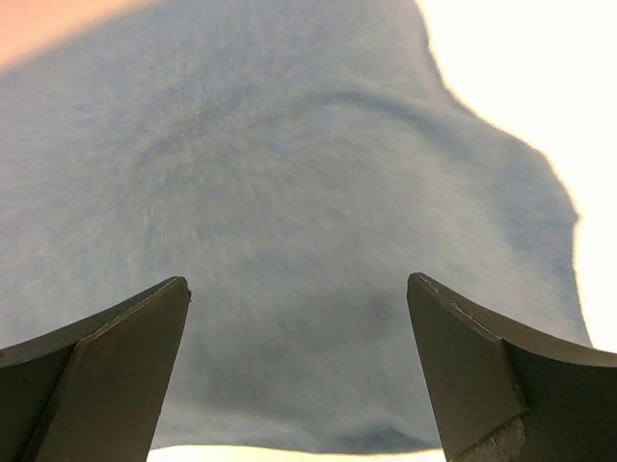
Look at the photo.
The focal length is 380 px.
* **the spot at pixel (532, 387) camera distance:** 0.066m
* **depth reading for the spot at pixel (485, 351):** 0.083m
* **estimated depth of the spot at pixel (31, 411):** 0.067m
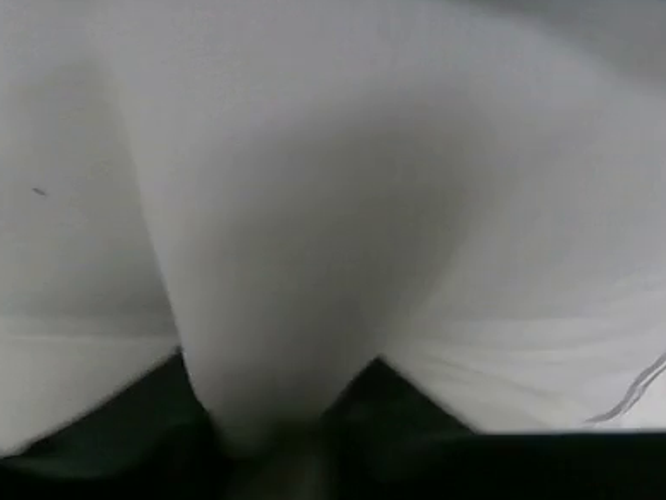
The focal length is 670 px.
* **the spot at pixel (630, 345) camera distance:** 0.199m
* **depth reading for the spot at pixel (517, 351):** 0.197m
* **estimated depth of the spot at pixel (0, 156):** 0.176m
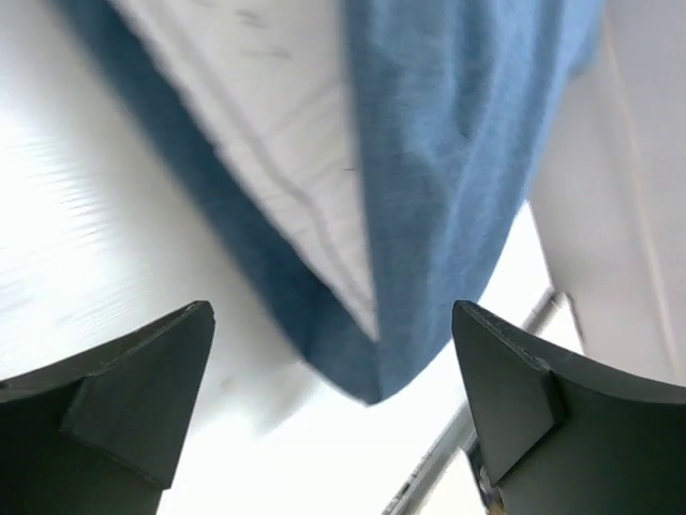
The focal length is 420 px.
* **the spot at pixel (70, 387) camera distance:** 0.075m
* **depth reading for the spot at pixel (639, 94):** 0.569m
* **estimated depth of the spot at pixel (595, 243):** 0.668m
